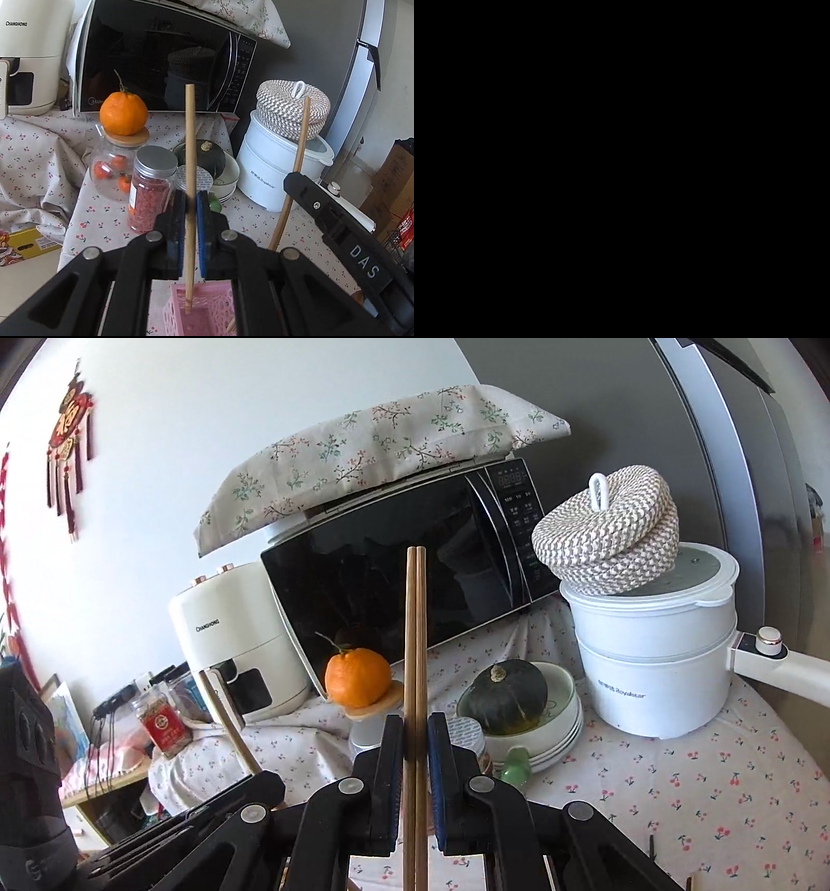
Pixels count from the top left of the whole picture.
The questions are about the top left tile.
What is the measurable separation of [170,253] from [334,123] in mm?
632

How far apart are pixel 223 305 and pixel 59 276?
21.3cm

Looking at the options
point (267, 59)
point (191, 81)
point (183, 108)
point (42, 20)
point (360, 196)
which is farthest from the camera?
point (360, 196)

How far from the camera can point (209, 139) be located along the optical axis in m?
0.675

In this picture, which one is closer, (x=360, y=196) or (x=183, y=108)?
(x=183, y=108)

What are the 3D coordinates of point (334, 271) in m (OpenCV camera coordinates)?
(0.295, 0.244, 0.351)

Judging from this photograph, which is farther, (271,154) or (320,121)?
(271,154)

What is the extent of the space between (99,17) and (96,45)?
2.18 inches

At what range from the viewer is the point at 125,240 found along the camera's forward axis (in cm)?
29.6

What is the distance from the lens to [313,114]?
0.326 meters

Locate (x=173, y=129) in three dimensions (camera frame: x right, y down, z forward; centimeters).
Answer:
(-9.3, -10.9, 55.8)

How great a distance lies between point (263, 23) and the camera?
43.1 cm

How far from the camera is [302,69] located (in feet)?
1.851

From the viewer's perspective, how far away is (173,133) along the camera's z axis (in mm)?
563

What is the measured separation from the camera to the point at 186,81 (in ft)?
1.491

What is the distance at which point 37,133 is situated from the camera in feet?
0.997

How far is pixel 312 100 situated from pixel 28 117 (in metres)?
0.615
